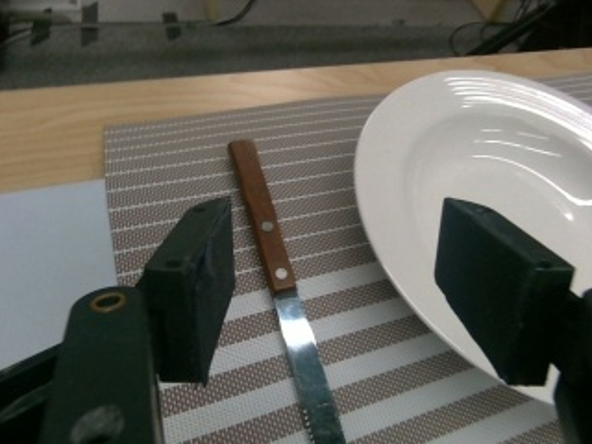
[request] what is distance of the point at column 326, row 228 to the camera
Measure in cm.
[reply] 23.3
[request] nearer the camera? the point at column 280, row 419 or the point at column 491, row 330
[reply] point at column 491, row 330
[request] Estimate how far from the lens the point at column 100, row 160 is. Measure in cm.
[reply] 25.6
